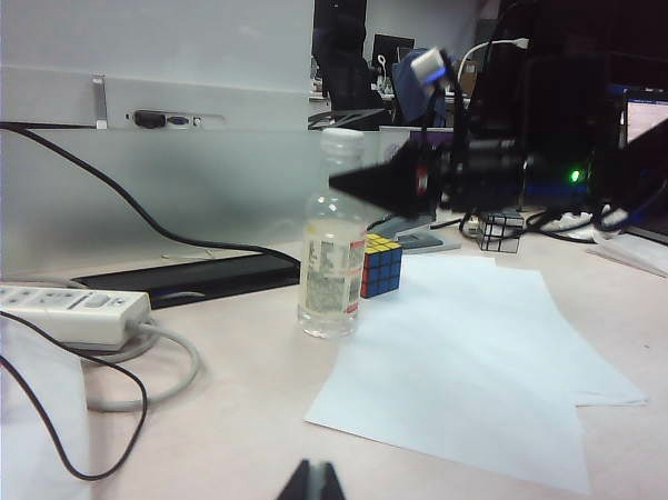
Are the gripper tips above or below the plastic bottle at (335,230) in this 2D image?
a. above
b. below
b. below
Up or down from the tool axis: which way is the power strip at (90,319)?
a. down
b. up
a. down
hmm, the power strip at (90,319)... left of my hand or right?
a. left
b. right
a. left
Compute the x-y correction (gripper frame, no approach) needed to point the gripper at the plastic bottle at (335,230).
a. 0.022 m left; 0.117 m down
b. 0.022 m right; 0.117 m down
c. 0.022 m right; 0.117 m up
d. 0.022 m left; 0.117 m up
a. 0.022 m left; 0.117 m down
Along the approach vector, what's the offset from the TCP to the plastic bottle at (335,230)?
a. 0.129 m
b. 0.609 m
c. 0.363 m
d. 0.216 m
c. 0.363 m
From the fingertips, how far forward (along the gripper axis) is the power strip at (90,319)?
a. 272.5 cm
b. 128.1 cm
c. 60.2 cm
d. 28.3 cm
d. 28.3 cm
